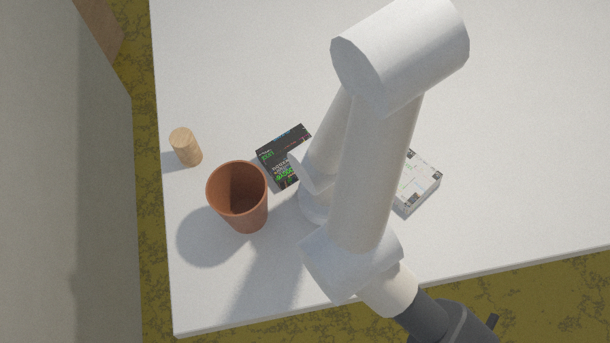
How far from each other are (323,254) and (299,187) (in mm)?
360

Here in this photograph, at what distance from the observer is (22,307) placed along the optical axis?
106.4 centimetres

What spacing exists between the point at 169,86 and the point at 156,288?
39.07 inches

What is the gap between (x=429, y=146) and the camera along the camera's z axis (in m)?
0.887

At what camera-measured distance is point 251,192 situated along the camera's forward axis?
85.1 centimetres

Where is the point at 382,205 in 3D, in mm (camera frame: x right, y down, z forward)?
(63, 28, 453)

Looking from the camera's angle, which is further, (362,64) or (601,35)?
(601,35)

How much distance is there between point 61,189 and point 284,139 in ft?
2.407

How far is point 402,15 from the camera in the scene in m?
0.377

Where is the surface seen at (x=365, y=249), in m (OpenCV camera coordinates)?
(0.052, 0.067, 0.476)

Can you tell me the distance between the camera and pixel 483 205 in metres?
0.834

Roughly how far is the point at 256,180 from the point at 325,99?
217 millimetres

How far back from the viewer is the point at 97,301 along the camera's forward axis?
1.430m

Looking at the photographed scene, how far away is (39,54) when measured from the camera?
1.383 metres

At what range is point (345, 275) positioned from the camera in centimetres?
47.5

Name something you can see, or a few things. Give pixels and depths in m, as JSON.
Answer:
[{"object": "cup", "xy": [239, 195], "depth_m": 0.854}, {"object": "cylinder", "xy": [186, 147], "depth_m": 0.849}]

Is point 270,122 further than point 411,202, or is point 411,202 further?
point 270,122
